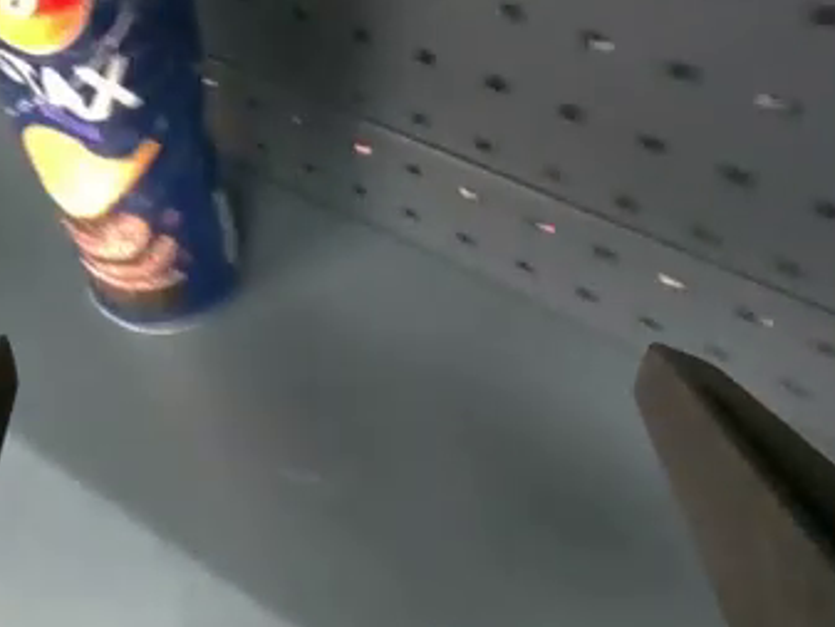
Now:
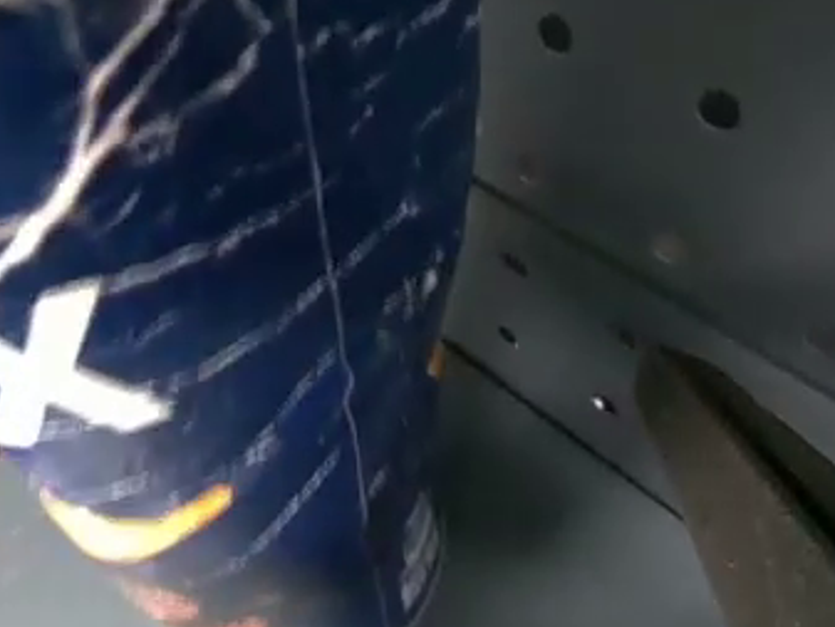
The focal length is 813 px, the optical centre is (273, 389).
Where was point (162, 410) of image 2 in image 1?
[137, 103]
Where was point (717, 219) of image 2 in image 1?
[320, 50]
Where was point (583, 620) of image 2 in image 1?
[324, 267]
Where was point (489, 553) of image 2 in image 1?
[278, 250]
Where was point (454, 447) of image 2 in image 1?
[254, 208]
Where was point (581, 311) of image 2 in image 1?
[292, 112]
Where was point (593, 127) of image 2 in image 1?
[271, 22]
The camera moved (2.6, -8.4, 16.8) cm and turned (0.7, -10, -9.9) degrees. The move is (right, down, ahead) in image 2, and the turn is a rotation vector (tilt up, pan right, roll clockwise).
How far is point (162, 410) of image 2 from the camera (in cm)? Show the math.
Same point in image 1: (137, 103)
Lens distortion: small
Without the rotation = (137, 103) rotated by (-0.7, 10, 9.9) degrees = (329, 110)
Shift in y = 110 - 410 = -300 px
Pixels from centre = 110 - 389 = -279 px
Depth = (focal length × move down - pixels from centre × move ahead) / shift = (813 × (-8.4) - (-279) × 16.8) / (-300) = (-6829.2 - (-4687.2)) / (-300) = -2142 / (-300) = 7.1 cm
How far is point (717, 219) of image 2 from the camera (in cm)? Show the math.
Same point in image 1: (320, 50)
Lens distortion: small
Without the rotation = (320, 50) rotated by (-0.7, 10, 9.9) degrees = (523, 77)
Shift in x = 523 - 717 = -194 px
Pixels from centre = 523 - 273 = 250 px
Depth = (focal length × move right - pixels from centre × move ahead) / shift = (813 × 2.6 - 250 × 16.8) / (-194) = (2113.8 - 4200) / (-194) = -2086.2 / (-194) = 10.8 cm
